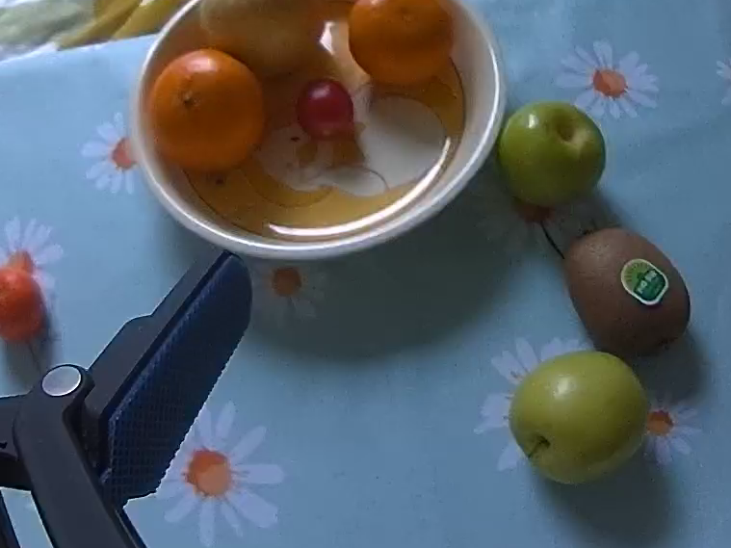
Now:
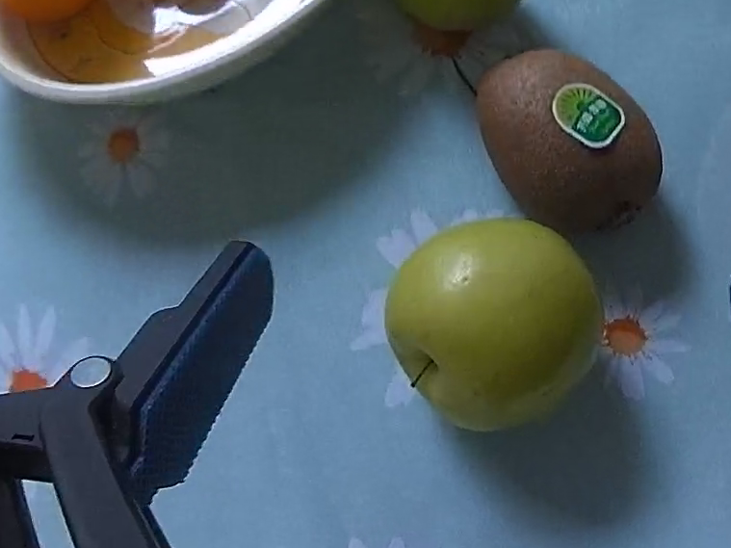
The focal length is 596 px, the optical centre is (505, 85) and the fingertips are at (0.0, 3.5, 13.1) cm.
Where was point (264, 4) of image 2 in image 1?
[398, 177]
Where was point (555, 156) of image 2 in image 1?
[622, 309]
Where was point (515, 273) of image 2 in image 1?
[600, 387]
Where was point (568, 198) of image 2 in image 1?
[628, 337]
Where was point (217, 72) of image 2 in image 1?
[373, 240]
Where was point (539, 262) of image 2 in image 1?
[614, 379]
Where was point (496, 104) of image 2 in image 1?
[581, 271]
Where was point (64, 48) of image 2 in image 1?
[221, 194]
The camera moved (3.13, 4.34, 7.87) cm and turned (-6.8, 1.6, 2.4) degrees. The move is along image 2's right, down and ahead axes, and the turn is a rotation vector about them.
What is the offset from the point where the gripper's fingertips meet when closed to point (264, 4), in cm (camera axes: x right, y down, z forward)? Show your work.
In image 1: (398, 177)
Lens distortion: too large to triangulate
Depth: about 21.4 cm
Right of the camera: about -9.3 cm
Down from the camera: about -3.1 cm
From the fingertips = (right, down, depth) - fingertips = (-9.3, -3.1, 21.4) - (0.0, 3.5, 13.1) = (-9.3, -6.6, 8.3) cm
If I closed now, would that point be between the fingertips? no
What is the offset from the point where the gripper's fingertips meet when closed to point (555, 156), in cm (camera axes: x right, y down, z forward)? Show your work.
In image 1: (622, 309)
Lens distortion: too large to triangulate
Depth: about 16.3 cm
Right of the camera = (x - centre x) * depth / focal length = (555 - 505) * 16.3 / 596 = 1.4 cm
Down from the camera = (y - centre y) * depth / focal length = (156 - 85) * 16.3 / 596 = 1.9 cm
From the fingertips = (right, down, depth) - fingertips = (1.4, 1.9, 16.3) - (0.0, 3.5, 13.1) = (1.4, -1.6, 3.2) cm
If I closed now, would that point be between the fingertips? no
